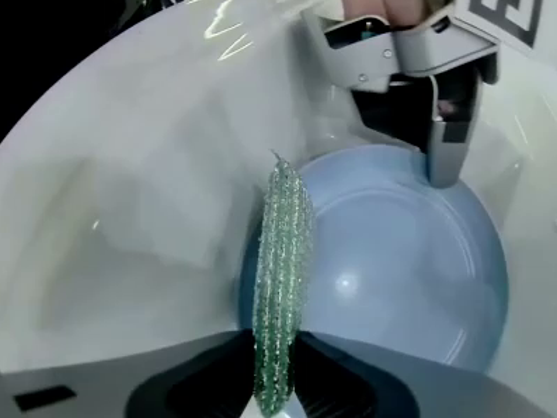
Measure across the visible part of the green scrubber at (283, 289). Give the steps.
True size ≈ 2.6 cm
Edge pixels: (254, 286), (305, 292)
Size in pixels = √((305 - 254)² + (292 - 286)²) = 51 px
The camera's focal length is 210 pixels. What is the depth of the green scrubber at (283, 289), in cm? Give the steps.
Depth = focal length × true size / size in pixels = 210 × 2.6 / 51 = 10.7 cm
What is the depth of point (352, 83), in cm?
12.4
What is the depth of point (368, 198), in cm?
19.1
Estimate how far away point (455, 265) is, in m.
0.18
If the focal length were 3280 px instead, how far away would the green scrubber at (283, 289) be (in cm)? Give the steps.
Depth = focal length × true size / size in pixels = 3280 × 2.6 / 51 = 167.2 cm
